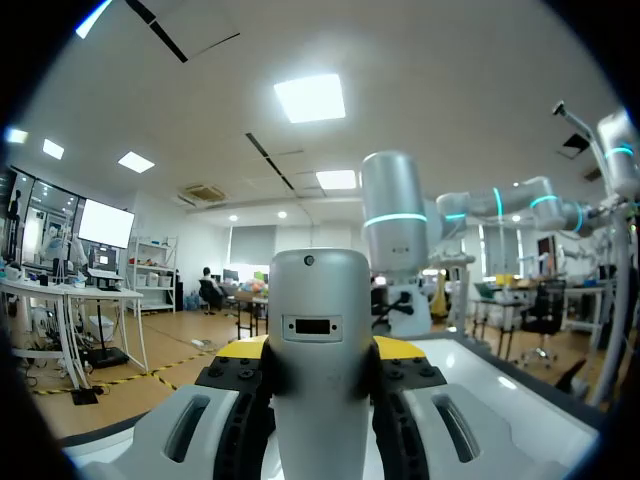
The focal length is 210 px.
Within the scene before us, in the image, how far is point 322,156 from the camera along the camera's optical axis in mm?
2791

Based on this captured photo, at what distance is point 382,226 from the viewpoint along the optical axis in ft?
0.965

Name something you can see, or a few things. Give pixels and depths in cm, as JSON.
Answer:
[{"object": "probe", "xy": [320, 331], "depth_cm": 8.2}]

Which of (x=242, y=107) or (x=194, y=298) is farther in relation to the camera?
(x=194, y=298)

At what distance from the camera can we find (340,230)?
201.98 inches

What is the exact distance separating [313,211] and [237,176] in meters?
1.960

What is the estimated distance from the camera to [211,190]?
3.694 meters

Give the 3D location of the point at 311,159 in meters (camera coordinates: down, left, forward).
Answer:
(-1.267, 0.195, 2.872)

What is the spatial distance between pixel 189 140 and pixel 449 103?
3118mm

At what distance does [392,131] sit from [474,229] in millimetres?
3656

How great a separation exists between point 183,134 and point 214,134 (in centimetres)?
44.5

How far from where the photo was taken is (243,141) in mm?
2345

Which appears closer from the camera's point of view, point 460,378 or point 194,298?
point 460,378

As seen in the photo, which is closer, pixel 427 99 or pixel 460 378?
pixel 460 378

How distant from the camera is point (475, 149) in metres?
2.130

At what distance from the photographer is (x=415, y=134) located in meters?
2.137

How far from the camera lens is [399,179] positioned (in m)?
0.290

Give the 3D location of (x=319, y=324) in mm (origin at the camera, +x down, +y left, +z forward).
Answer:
(31, 2, 82)
